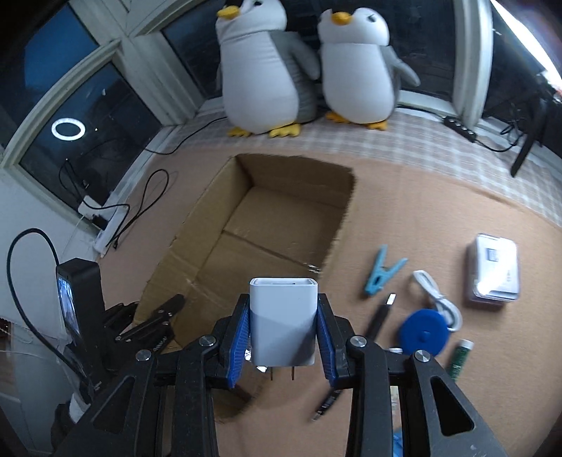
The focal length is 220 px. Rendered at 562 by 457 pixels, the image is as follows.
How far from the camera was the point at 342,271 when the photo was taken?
8.74 inches

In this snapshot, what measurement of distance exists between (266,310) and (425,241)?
0.20 metres

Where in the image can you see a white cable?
[439, 298]

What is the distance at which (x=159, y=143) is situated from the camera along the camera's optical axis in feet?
1.69

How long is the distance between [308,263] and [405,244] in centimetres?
11.0

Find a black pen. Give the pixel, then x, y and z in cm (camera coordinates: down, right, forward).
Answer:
[377, 316], at (6.9, 9.1, 18.5)

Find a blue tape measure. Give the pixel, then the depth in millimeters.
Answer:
(424,332), 153 millimeters

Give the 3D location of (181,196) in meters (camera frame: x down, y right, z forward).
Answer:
(-0.088, -0.186, 0.365)

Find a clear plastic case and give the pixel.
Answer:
(495, 272)

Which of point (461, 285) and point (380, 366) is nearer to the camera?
point (380, 366)

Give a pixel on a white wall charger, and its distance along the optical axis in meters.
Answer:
[283, 318], 0.103 meters

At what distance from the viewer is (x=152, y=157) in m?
0.50

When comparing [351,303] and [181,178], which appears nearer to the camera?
[351,303]

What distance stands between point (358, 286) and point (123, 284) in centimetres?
39.3

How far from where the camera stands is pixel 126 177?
46.9cm

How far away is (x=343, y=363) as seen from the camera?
6.6cm

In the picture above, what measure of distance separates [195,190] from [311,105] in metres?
0.25

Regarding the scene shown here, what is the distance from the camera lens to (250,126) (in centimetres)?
35.3

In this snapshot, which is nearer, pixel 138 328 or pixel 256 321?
pixel 256 321

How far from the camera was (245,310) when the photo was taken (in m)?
0.10

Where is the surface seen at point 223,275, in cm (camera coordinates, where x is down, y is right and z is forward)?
(3.8, -7.2, 26.0)

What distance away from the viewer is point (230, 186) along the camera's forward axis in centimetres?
27.7

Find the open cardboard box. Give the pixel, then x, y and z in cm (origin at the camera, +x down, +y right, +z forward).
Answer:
(267,225), at (-2.3, -1.9, 26.9)
